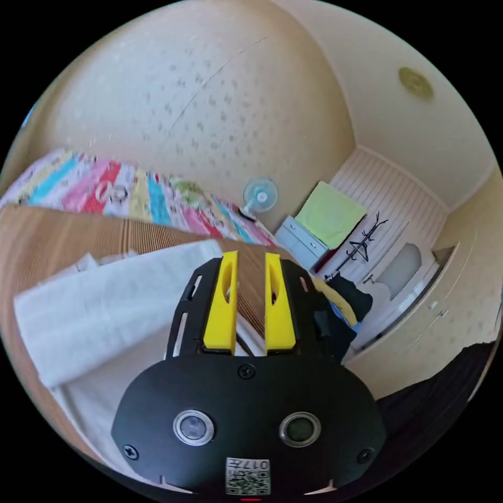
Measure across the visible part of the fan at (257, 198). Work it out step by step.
True size ≈ 35.0 cm
Endpoints: (243, 194), (274, 204)
Apparent size = √((274 − 243)² + (204 − 194)²) = 33 px
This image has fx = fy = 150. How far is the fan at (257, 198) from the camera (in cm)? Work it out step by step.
Depth = focal length × true size ÷ apparent size = 150 × 35.0 ÷ 33 = 159.1 cm
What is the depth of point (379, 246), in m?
1.932
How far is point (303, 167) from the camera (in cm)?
191.3
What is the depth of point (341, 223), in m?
2.116
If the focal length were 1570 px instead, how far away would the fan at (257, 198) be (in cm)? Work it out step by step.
Depth = focal length × true size ÷ apparent size = 1570 × 35.0 ÷ 33 = 1665.2 cm
